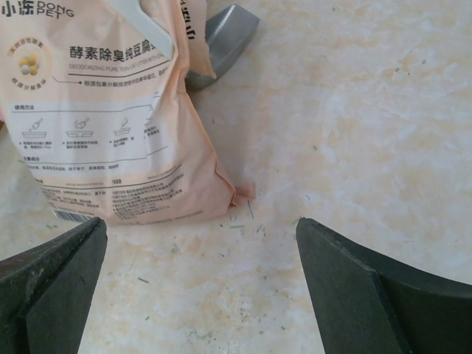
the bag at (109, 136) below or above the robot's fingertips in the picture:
above
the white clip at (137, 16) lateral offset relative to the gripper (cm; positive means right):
-6.2
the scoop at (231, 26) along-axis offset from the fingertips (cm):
36.1
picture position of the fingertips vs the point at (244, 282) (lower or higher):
higher
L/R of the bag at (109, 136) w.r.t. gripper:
left
